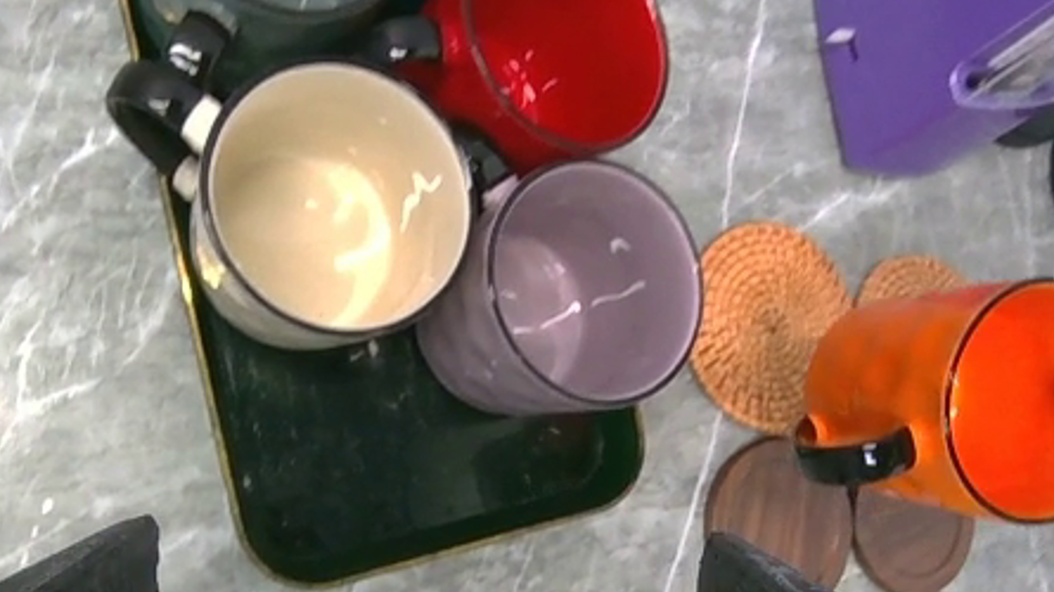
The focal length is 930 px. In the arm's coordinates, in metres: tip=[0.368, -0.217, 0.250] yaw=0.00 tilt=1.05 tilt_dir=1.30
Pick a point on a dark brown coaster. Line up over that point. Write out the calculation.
Dark brown coaster: at (794, 519)
Spot straight below the gripper: (200, 537)
Error right in the picture ≈ 0.287 m
Error up in the picture ≈ 0.012 m
Picture right, in the arm's axes = (cos(yaw), sin(yaw)) = (cos(0.00), sin(0.00)) = (1.000, 0.000)
Picture up, in the arm's axes = (-sin(yaw), cos(yaw)) = (0.000, 1.000)
Move = error right * picture right + error up * picture up = 0.287 * (1.000, 0.000) + 0.012 * (0.000, 1.000) = (0.287, 0.012) m
New position = tip + move = (0.368, -0.217) + (0.287, 0.012) = (0.655, -0.205) m
Distance to move = sqrt(0.287^2 + 0.012^2) = 0.287 m
Lined up before moving (within 0.02 m)? 0.287 >= 0.02, so no
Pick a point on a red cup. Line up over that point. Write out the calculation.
Red cup: at (538, 46)
Spot straight below the gripper: (200, 537)
Error right in the picture ≈ 0.118 m
Error up in the picture ≈ 0.202 m
Picture right, in the arm's axes = (cos(yaw), sin(yaw)) = (cos(0.00), sin(0.00)) = (1.000, 0.000)
Picture up, in the arm's axes = (-sin(yaw), cos(yaw)) = (0.000, 1.000)
Move = error right * picture right + error up * picture up = 0.118 * (1.000, 0.000) + 0.202 * (0.000, 1.000) = (0.118, 0.202) m
New position = tip + move = (0.368, -0.217) + (0.118, 0.202) = (0.486, -0.015) m
Distance to move = sqrt(0.118^2 + 0.202^2) = 0.234 m
Lined up before moving (within 0.02 m)? 0.234 >= 0.02, so no
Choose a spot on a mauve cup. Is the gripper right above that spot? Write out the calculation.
Mauve cup: at (569, 311)
Spot straight below the gripper: (200, 537)
Error right in the picture ≈ 0.154 m
Error up in the picture ≈ 0.102 m
Picture right, in the arm's axes = (cos(yaw), sin(yaw)) = (cos(0.00), sin(0.00)) = (1.000, 0.000)
Picture up, in the arm's axes = (-sin(yaw), cos(yaw)) = (0.000, 1.000)
Move = error right * picture right + error up * picture up = 0.154 * (1.000, 0.000) + 0.102 * (0.000, 1.000) = (0.154, 0.102) m
New position = tip + move = (0.368, -0.217) + (0.154, 0.102) = (0.522, -0.115) m
Distance to move = sqrt(0.154^2 + 0.102^2) = 0.185 m
Lined up (within 0.02 m)? 0.185 >= 0.02, so no
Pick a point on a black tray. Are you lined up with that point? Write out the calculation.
Black tray: at (358, 467)
Spot straight below the gripper: (200, 537)
Error right in the picture ≈ 0.062 m
Error up in the picture ≈ 0.029 m
Picture right, in the arm's axes = (cos(yaw), sin(yaw)) = (cos(0.00), sin(0.00)) = (1.000, 0.000)
Picture up, in the arm's axes = (-sin(yaw), cos(yaw)) = (0.000, 1.000)
Move = error right * picture right + error up * picture up = 0.062 * (1.000, 0.000) + 0.029 * (0.000, 1.000) = (0.062, 0.029) m
New position = tip + move = (0.368, -0.217) + (0.062, 0.029) = (0.430, -0.188) m
Distance to move = sqrt(0.062^2 + 0.029^2) = 0.068 m
Lined up (within 0.02 m)? 0.068 >= 0.02, so no
